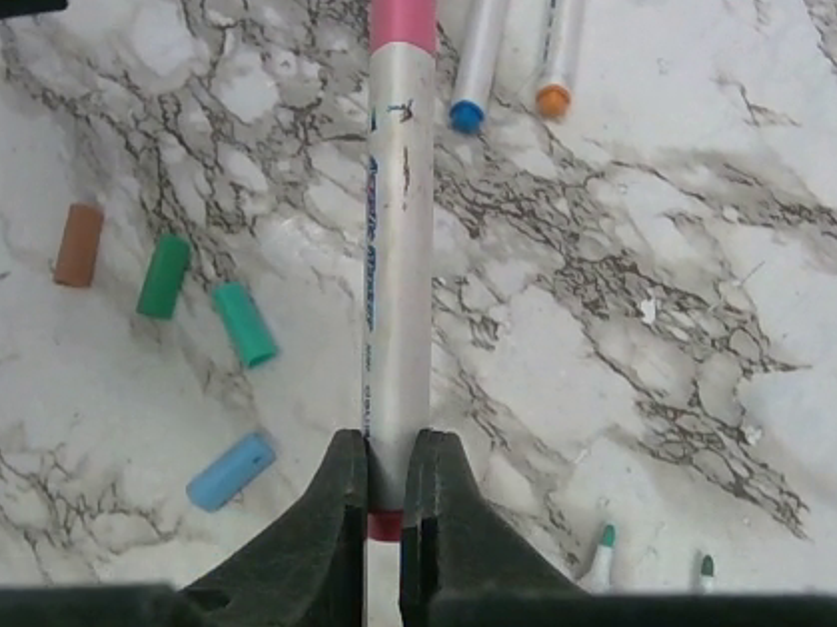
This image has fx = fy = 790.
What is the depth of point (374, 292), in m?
0.146
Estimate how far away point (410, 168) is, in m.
0.145
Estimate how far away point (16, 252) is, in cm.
29.9
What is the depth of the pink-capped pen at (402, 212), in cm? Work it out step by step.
Real size ≈ 1.2 cm
Edge pixels: (367, 212), (433, 213)
Size in pixels = √((433 - 367)² + (213 - 212)²) = 66 px
Distance from the camera = focal length × real size / size in pixels = 790 × 1.2 / 66 = 14.4 cm
